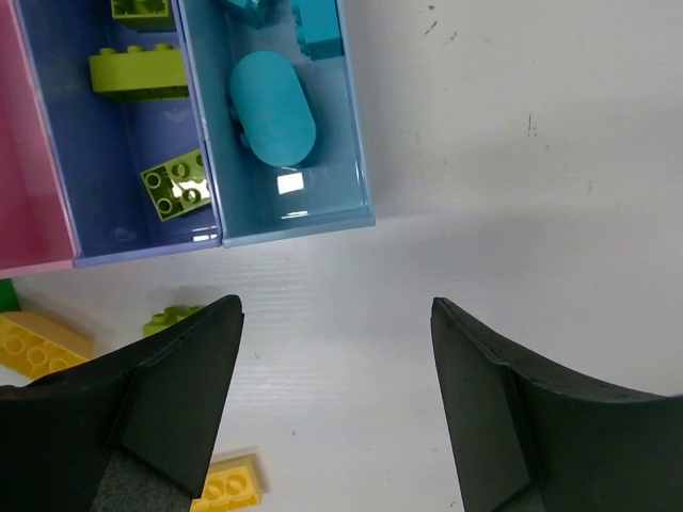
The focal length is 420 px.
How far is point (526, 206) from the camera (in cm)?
26.6
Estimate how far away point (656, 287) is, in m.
0.271
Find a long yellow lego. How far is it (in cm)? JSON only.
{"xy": [38, 347], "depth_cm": 26.6}
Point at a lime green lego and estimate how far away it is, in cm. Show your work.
Pixel: (176, 186)
Edges: (169, 161), (189, 210)
Size in pixels = sqrt((189 - 169)**2 + (210 - 161)**2) = 53 px
Real size ~ 3.0 cm
Distance from the camera = focal length * real size / size in pixels = 420 * 3.0 / 53 = 23.8 cm
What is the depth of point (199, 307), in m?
0.277
